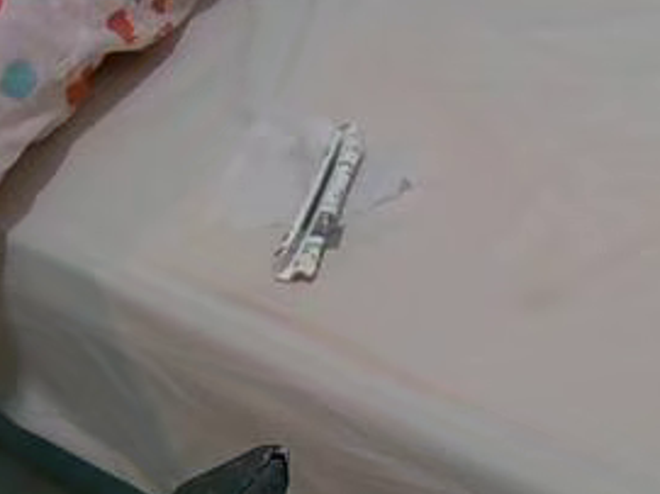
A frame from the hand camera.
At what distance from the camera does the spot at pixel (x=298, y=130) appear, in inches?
30.4 inches
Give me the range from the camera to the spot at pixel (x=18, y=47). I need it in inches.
29.1 inches
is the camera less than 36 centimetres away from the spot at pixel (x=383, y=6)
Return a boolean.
false
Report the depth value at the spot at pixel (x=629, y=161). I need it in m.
0.678 metres
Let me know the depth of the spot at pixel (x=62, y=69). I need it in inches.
30.4 inches
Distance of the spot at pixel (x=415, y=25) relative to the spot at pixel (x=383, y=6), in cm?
4.7 centimetres
